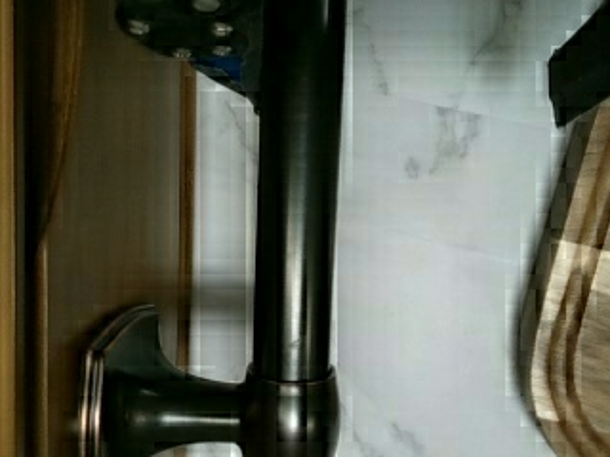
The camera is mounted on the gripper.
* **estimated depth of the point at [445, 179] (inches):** 8.8
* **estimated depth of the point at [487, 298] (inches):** 8.9
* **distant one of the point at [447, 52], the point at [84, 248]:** point at [447, 52]
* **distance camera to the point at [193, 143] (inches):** 9.0
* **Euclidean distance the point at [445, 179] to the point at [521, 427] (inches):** 4.0
